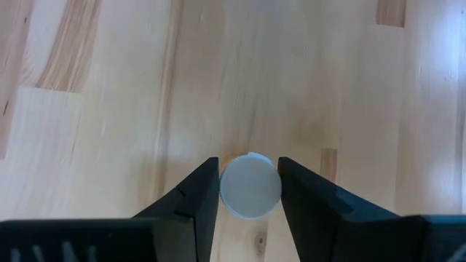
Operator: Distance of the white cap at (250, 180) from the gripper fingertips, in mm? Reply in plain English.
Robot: 10 millimetres away.
